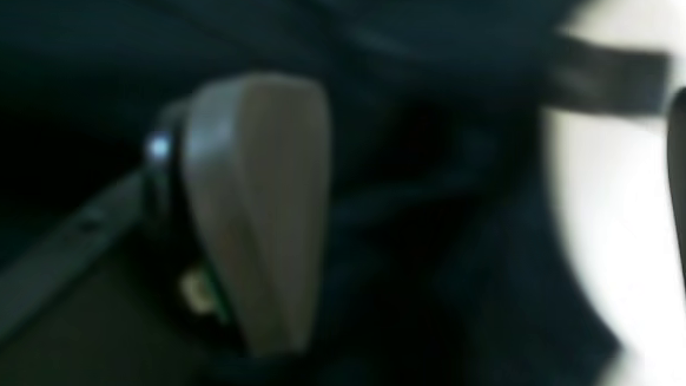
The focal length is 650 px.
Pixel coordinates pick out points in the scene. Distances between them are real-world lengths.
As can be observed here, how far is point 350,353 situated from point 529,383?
0.042 meters

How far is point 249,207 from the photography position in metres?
0.084

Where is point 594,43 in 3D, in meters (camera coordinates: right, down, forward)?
(0.070, -0.042, 0.171)

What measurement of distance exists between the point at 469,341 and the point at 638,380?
2.31 inches

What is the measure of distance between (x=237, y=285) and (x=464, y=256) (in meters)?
0.076

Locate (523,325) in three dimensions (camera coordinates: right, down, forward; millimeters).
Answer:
(42, 31, 147)

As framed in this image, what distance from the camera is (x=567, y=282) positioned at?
0.156 metres

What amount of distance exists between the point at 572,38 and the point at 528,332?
80 mm

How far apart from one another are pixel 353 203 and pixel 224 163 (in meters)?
0.072

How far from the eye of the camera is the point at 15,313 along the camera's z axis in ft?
0.227

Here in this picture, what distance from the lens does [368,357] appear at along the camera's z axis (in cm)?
15.3

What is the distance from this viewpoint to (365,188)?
0.152m

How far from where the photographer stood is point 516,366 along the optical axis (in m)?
0.146

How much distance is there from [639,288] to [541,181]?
4.4 centimetres

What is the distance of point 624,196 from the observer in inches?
6.66

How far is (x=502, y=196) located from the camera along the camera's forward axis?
15.0cm

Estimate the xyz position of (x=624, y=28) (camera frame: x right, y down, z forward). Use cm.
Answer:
(8.0, -4.7, 17.2)

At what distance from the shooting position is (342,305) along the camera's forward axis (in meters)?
0.153
